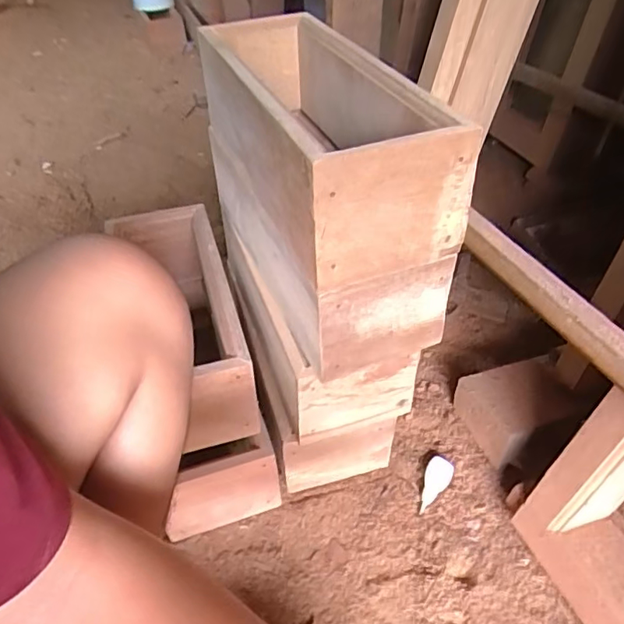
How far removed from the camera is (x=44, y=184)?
131.2cm

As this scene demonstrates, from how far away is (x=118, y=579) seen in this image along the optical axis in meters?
0.300

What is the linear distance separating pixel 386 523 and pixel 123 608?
0.457 metres

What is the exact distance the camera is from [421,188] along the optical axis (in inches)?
16.54

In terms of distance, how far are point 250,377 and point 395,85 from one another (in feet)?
1.081

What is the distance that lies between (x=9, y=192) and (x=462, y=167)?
122.3 cm

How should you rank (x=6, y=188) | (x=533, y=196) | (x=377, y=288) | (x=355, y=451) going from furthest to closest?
1. (x=6, y=188)
2. (x=533, y=196)
3. (x=355, y=451)
4. (x=377, y=288)

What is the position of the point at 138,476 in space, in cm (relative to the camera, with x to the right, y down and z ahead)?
(-12.9, 12.3, 39.3)

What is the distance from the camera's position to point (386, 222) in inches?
17.05

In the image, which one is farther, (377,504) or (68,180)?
(68,180)

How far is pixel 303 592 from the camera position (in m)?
0.637

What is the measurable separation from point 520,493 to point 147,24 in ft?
7.274

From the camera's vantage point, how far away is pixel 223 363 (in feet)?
1.842

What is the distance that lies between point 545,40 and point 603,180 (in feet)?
0.986

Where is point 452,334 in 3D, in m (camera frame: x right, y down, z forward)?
(0.244, 0.039, 0.907)

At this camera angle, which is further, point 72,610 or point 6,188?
point 6,188

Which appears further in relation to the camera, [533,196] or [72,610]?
[533,196]

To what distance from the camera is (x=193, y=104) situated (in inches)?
65.62

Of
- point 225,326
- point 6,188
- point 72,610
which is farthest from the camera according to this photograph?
point 6,188

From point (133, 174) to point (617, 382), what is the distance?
4.308ft

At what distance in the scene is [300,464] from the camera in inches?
26.88

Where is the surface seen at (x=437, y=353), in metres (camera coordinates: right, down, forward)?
(0.212, 0.070, 0.884)

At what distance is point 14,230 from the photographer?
1.167 meters
